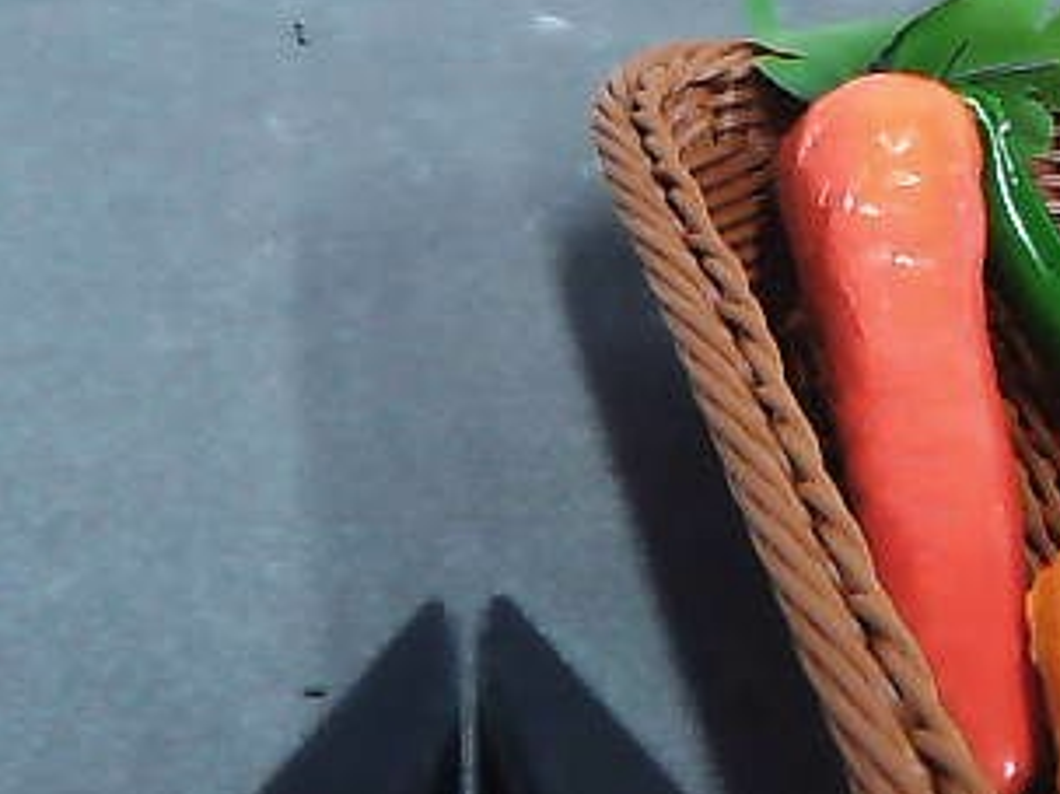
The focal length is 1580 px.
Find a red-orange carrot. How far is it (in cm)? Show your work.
Location: (883, 204)
Edge pixels: (843, 447), (1010, 429)
Apparent size = sqrt((1010 - 843)^2 + (447 - 429)^2) = 168 px
Real size ≈ 2.9 cm
Distance from the camera = focal length * real size / apparent size = 1580 * 2.9 / 168 = 27.3 cm
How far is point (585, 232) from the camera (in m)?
0.397
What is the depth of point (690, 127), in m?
0.329
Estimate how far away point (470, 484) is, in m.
0.316
